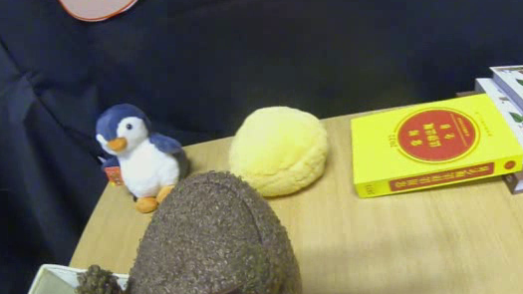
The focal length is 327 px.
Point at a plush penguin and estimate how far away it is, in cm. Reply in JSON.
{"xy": [140, 154], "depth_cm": 55.8}
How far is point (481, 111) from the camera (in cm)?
47.2
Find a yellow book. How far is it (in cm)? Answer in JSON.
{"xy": [435, 145], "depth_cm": 46.3}
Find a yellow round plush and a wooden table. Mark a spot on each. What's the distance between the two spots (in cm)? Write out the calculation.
Yellow round plush: at (279, 148), depth ≈ 48.4 cm
Wooden table: at (518, 290), depth ≈ 31.4 cm
Gap in the image plane ≈ 36.8 cm
Depth gap = 48.4 - 31.4 = 17.0 cm
Total distance = √(gap in the image plane² + depth gap²) = √(36.8² + 17.0²) = 40.5 cm
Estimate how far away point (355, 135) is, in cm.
55.1
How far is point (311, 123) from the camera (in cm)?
51.2
